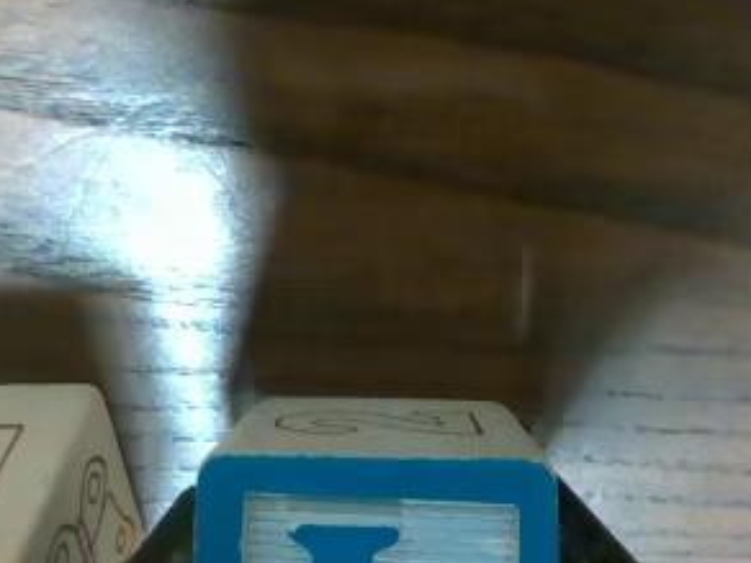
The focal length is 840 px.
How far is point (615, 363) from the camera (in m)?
0.094
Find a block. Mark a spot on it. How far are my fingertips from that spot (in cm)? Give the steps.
Where the fingertips would meet: pixel (348, 549), depth ~ 9.5 cm
Block: pixel (376, 502), depth ~ 7.2 cm
Ahead = object depth - fingertip depth = 7.2 - 9.5 = -2.3 cm
Right of the fingertips ~ 0.3 cm
Down from the fingertips ~ -1.2 cm
Total distance = sqrt(ahead**2 + right**2 + down**2) = sqrt((-2.3)**2 + 0.3**2 + (-1.2)**2) = 2.6 cm
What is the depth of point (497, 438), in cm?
8.1
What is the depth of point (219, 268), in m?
0.091
